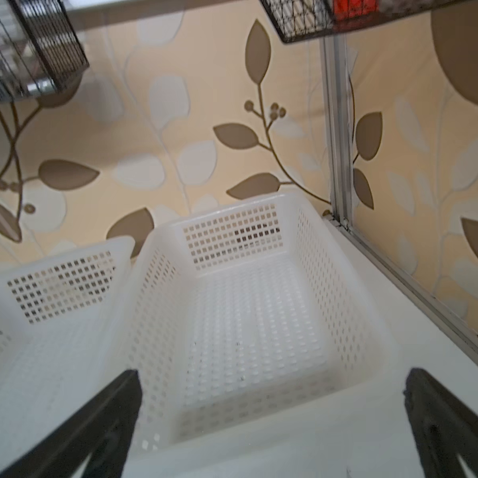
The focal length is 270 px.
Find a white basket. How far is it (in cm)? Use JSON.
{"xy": [252, 329], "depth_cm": 37.0}
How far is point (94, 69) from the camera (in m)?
0.392
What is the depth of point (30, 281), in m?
0.434
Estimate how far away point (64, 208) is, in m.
0.459
